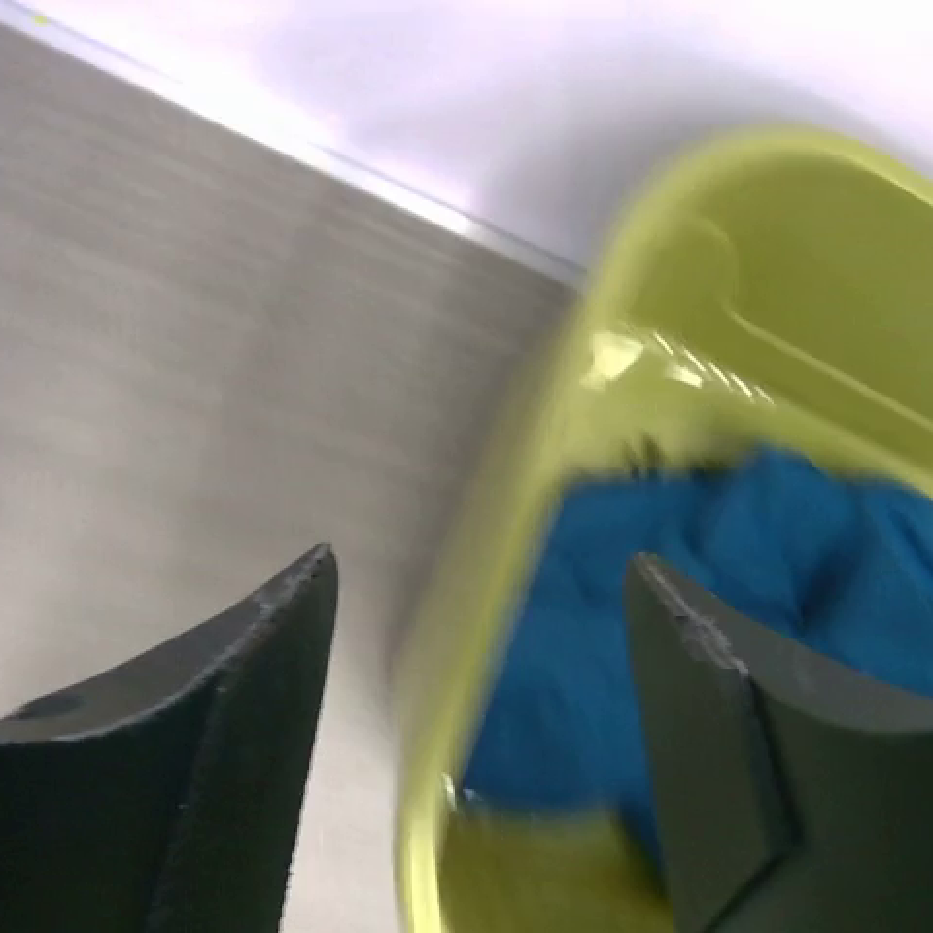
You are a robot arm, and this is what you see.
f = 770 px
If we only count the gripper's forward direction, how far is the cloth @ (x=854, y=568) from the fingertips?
Close to 10.0 centimeters.
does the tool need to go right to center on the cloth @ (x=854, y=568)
yes
